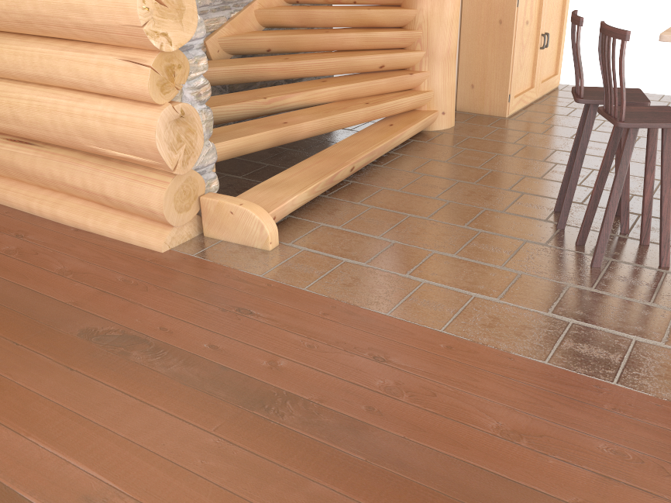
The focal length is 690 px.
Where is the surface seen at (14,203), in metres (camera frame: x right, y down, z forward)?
(-2.24, -0.34, 4.88)

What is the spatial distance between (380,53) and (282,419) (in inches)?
168

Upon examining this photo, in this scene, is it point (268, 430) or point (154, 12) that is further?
point (154, 12)

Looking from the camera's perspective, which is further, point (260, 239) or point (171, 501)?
point (260, 239)

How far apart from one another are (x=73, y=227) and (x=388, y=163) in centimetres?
252

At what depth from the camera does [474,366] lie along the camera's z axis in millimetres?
3057

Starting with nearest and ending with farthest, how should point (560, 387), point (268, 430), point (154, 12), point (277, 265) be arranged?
1. point (268, 430)
2. point (560, 387)
3. point (154, 12)
4. point (277, 265)

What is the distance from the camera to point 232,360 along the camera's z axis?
3148 millimetres

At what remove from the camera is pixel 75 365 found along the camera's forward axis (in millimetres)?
3135

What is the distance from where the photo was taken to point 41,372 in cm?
309

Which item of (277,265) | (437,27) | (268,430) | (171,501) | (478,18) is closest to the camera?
(171,501)

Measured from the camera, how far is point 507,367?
120 inches

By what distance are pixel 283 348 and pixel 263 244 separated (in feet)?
3.63

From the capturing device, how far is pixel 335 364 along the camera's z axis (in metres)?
3.10

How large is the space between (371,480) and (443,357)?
2.76 feet

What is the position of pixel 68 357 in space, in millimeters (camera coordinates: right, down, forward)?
(-1222, 486, 3193)

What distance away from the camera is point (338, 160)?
5158 mm

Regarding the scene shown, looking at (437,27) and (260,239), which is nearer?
(260,239)

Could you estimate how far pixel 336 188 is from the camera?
17.0 feet

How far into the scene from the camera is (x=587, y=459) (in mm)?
2515

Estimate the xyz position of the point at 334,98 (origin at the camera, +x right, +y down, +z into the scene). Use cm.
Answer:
(-1, -132, 589)

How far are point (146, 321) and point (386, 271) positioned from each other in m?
1.33

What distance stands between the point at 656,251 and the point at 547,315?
1.13m
